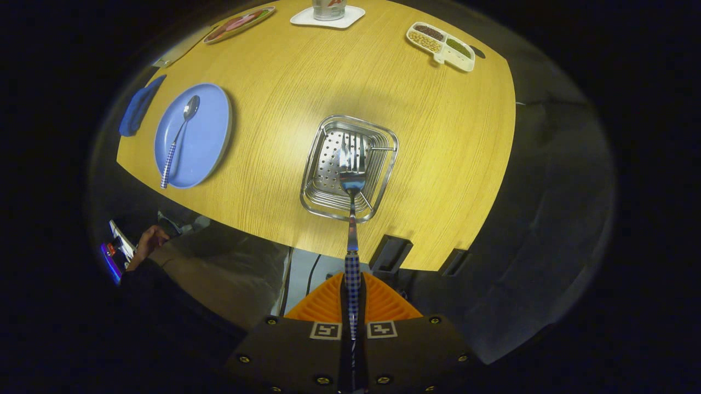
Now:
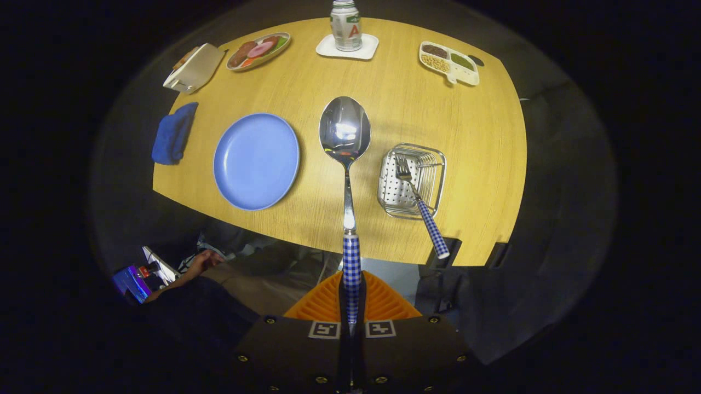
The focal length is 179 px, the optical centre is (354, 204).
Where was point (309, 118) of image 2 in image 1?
[252, 85]
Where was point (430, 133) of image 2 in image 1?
[394, 112]
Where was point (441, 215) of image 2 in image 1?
[392, 211]
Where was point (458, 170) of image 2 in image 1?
[420, 160]
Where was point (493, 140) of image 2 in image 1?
[473, 133]
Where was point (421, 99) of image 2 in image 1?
[393, 73]
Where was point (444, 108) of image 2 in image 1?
[419, 87]
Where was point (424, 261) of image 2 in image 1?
[365, 261]
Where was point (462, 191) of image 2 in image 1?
[421, 185]
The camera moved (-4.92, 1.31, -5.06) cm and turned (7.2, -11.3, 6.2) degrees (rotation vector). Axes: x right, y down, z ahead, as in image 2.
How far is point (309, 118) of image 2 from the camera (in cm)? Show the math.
Same point in image 1: (252, 85)
Lens distortion: too large to triangulate
Depth ≈ 27.8 cm
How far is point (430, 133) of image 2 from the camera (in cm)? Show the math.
Same point in image 1: (394, 112)
Lens distortion: too large to triangulate
Depth ≈ 27.4 cm
